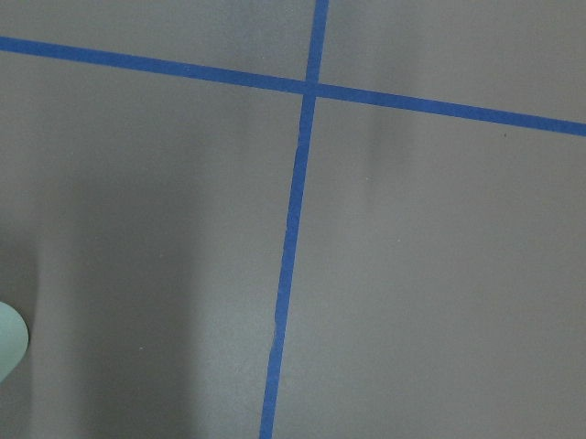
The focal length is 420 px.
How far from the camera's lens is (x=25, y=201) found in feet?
1.021

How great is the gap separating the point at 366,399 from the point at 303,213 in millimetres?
162

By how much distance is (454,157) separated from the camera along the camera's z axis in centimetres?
34.0

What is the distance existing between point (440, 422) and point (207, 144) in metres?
0.297

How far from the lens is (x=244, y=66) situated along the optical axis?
320 millimetres

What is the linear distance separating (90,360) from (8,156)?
0.538 feet

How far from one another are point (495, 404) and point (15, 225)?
410 mm

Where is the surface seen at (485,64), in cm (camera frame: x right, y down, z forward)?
(15.4, -12.3, 33.7)

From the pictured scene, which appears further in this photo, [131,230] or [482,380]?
[482,380]

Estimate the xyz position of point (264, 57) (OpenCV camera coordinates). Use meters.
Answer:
(-0.022, -0.122, 0.321)

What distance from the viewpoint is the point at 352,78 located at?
0.328 m

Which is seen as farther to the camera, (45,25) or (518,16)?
(518,16)

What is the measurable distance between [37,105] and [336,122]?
0.222 metres

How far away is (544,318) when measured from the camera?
356 mm

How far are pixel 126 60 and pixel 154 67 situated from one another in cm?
2.0

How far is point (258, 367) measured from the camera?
1.102ft

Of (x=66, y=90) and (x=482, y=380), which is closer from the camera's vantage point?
(x=66, y=90)

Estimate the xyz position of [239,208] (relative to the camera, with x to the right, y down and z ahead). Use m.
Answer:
(-0.042, -0.008, 0.326)

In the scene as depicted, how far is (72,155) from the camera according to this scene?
0.312 metres

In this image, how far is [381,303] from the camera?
13.46 inches

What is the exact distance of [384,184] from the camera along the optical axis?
13.22 inches
